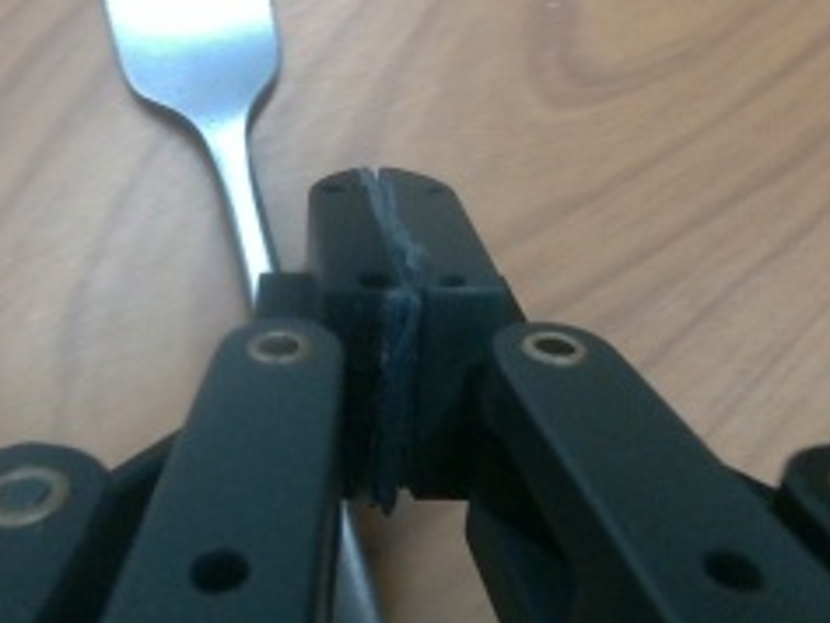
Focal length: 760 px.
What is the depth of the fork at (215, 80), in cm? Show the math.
True span ~ 2.0 cm
Edges: (145, 98), (278, 65)
Apparent span = sqrt((278 - 145)**2 + (98 - 65)**2) = 137 px
Depth = focal length * true span / apparent span = 760 * 2.0 / 137 = 11.1 cm
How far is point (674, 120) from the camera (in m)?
0.123
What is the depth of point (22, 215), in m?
0.106
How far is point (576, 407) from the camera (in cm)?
7.0
